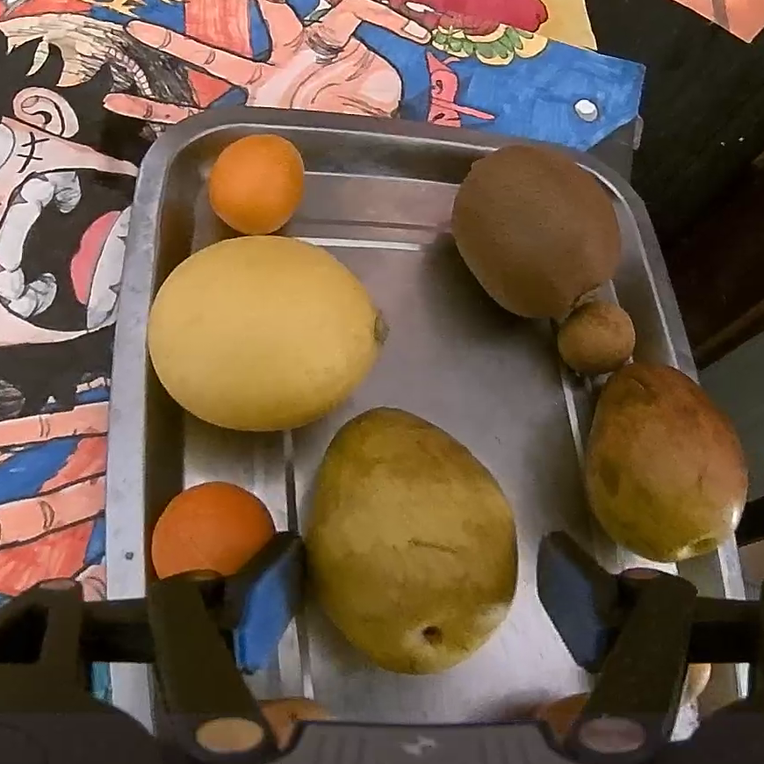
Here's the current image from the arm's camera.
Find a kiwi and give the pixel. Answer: (536, 227)
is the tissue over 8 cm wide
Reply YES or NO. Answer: I don't see a tissue.
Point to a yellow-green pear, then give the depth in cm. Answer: (415, 537), 14 cm
